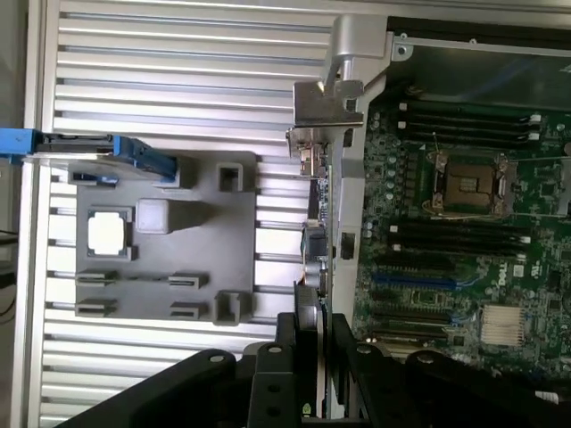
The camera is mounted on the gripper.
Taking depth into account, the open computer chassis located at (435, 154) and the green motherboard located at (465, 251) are 12 cm apart.
